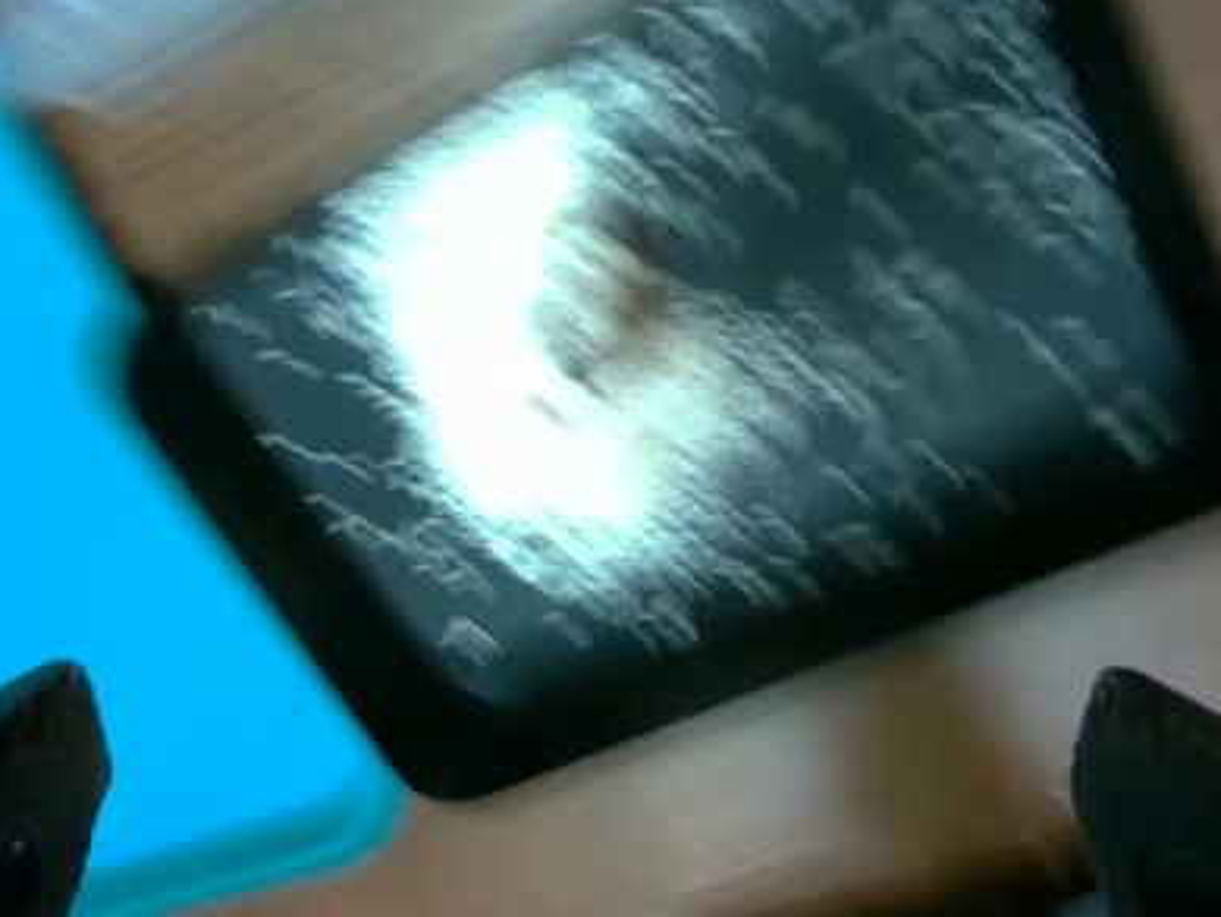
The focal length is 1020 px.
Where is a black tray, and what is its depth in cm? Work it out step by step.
Location: (751, 353)
Endpoints: (275, 598), (1160, 124)
Size in pixels = √((1160 - 275)² + (598 - 124)²) = 1004 px
Real size ≈ 29.1 cm
Depth = focal length · real size / size in pixels = 1020 · 29.1 / 1004 = 29.6 cm
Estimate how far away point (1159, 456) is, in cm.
29.0
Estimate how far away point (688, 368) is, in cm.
29.7
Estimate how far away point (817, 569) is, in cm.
31.6
